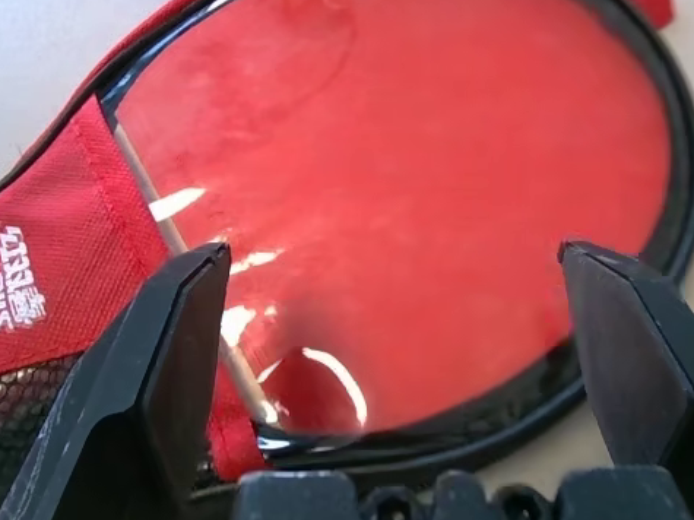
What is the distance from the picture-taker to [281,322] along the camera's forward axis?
0.147 metres

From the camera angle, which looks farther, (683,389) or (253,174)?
(253,174)

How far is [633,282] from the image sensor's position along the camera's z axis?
0.094 m

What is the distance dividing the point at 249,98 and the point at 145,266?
6.1cm

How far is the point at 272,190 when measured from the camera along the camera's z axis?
0.161 metres

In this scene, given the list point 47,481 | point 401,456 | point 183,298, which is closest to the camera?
point 47,481

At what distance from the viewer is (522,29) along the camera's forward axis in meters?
0.171

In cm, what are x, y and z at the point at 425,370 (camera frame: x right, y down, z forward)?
(1.9, 2.6, 13.9)

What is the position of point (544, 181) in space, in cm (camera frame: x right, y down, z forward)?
(5.3, -2.1, 15.4)

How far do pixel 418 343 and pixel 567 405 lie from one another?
0.037 m

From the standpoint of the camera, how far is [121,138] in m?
0.169

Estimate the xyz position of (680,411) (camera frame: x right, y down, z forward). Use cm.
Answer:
(4.5, 2.1, 7.8)

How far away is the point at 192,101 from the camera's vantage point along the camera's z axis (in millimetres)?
175

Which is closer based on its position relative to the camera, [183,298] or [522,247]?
[183,298]

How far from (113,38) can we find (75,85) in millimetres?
22

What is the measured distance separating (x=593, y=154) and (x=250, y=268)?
0.322ft

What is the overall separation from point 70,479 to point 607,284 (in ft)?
0.284

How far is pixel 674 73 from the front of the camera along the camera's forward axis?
161 millimetres

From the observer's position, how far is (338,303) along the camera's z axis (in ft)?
0.485

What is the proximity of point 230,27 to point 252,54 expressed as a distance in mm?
15

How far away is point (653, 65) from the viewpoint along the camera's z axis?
164mm

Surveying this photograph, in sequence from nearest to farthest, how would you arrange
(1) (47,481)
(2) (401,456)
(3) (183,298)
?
(1) (47,481)
(3) (183,298)
(2) (401,456)
